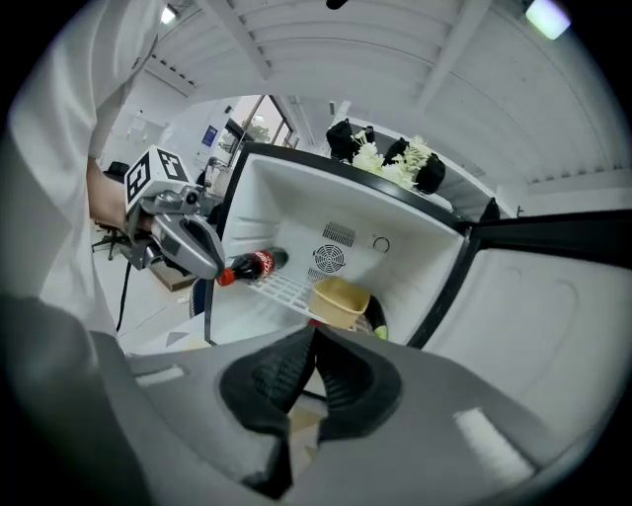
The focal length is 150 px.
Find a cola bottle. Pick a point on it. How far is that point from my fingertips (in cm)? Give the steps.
Where the fingertips would meet: at (307, 321), depth ≈ 10.7 cm
Cola bottle: at (253, 266), depth ≈ 27.7 cm
Ahead = object depth - fingertip depth = 27.7 - 10.7 = 17.0 cm
Right of the fingertips ≈ -11.7 cm
Down from the fingertips ≈ -2.3 cm
Total distance = √(ahead² + right² + down²) = √(17.0² + (-11.7)² + (-2.3)²) = 20.8 cm
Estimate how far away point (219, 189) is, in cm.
346.5
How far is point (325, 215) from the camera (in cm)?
41.7
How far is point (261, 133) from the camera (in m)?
4.036
